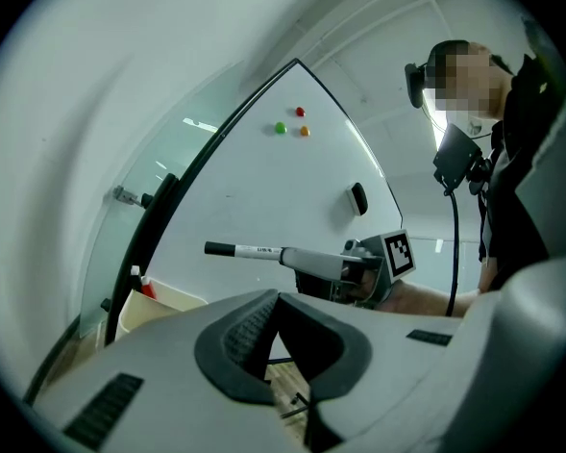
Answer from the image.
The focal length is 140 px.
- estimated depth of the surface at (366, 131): 2.226 metres
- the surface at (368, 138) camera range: 2.360 metres
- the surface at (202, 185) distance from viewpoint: 0.223 metres
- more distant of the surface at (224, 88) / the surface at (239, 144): the surface at (224, 88)
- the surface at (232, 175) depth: 0.252 metres
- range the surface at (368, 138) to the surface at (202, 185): 3.266 metres
